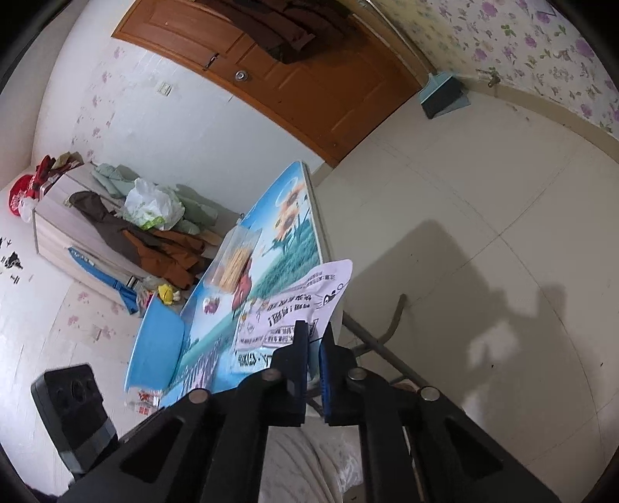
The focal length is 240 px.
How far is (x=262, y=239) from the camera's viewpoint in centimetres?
29.8

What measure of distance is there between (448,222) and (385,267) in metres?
0.290

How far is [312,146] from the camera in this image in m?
1.432

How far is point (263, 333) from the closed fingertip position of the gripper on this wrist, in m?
0.046

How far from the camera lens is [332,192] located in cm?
142.5

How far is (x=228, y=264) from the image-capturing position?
0.335 m

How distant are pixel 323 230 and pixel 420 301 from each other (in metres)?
0.592

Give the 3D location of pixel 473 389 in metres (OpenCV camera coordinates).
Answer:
(0.401, 0.304, 0.423)

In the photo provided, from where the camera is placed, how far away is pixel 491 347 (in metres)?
0.435

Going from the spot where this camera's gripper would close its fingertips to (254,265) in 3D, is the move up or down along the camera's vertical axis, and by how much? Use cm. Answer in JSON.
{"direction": "up", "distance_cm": 3.7}

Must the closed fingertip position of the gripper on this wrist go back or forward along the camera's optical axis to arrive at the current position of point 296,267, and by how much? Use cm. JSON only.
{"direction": "forward", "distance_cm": 6.5}

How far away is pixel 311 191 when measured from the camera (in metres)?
0.263

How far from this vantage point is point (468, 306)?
1.768 feet

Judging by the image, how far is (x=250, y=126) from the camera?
50.99 inches

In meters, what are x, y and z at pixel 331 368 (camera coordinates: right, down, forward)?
(0.008, 0.039, 0.085)

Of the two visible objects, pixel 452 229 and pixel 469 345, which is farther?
pixel 452 229

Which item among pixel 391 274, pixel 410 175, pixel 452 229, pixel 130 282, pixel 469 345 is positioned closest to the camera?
pixel 469 345

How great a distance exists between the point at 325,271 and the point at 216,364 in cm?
17.7

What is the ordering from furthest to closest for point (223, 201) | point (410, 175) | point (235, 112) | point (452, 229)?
point (223, 201) → point (235, 112) → point (410, 175) → point (452, 229)

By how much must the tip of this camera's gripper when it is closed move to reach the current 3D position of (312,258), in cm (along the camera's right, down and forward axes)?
(0.0, -4.2, 5.1)

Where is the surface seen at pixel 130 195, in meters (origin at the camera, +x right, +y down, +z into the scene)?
(-1.068, -0.415, 1.058)

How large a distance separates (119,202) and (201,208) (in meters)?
0.602

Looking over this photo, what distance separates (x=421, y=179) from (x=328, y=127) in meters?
0.792

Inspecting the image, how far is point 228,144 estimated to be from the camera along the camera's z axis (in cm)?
135.5

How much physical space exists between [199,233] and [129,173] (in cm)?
78.7

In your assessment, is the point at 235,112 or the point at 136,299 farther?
the point at 235,112

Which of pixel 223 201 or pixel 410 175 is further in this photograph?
pixel 223 201
